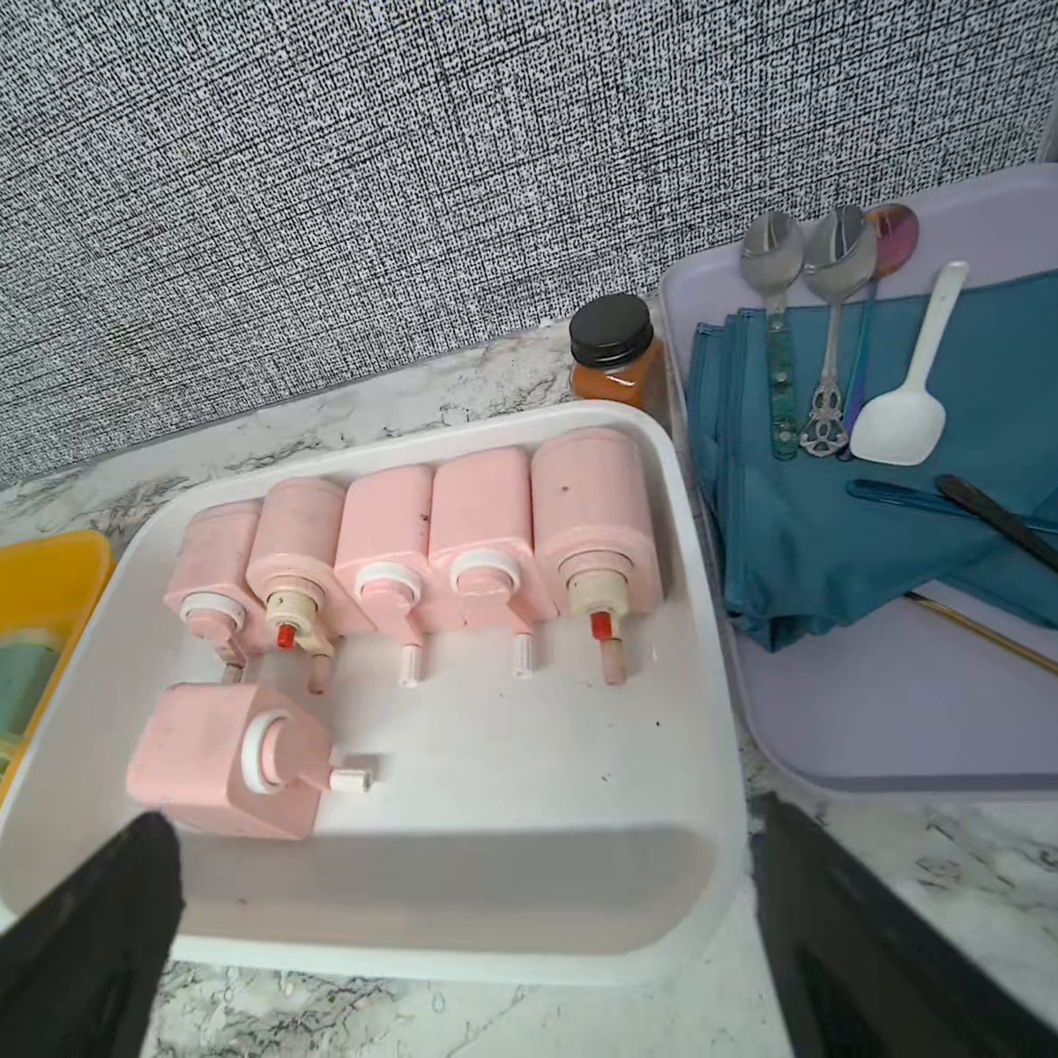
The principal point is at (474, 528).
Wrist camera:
<question>What translation vector, in cm, points from the camera to the spice jar? Axes: x right, y down, z forward.</question>
<answer>[8.0, -8.1, 30.8]</answer>
